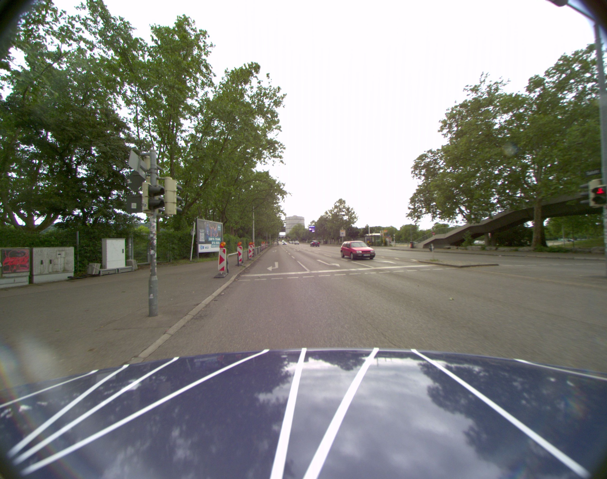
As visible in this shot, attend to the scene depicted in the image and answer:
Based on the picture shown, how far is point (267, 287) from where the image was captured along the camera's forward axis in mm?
8097

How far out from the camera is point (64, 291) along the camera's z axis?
757 cm

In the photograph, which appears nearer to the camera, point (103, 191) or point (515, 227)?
point (103, 191)

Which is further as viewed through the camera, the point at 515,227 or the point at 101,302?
the point at 515,227

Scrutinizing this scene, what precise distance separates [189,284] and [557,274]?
48.1 ft

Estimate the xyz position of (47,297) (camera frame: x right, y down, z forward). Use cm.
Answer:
(-831, 178, 688)

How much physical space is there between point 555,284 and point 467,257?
13057mm

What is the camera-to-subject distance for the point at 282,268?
13.4m

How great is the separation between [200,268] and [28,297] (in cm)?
691

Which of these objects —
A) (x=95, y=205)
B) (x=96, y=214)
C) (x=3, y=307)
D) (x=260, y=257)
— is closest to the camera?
(x=3, y=307)

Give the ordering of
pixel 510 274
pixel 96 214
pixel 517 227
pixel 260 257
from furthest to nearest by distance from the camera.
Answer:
pixel 517 227
pixel 260 257
pixel 96 214
pixel 510 274

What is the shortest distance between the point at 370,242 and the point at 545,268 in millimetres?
38492

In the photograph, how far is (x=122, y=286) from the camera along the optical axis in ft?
27.3

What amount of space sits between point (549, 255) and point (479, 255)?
4281 millimetres

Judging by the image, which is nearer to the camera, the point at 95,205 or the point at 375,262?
the point at 95,205

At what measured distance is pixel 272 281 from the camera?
9.39m

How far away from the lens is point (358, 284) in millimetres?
8081

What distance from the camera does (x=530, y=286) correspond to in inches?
269

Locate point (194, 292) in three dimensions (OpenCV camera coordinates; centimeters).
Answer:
(-378, 173, 729)

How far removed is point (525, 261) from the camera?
13913 mm

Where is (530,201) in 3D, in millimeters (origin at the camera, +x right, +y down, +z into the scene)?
(21282, -3799, 20116)

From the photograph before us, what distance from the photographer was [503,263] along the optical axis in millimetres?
12944

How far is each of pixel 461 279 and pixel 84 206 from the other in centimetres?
1719
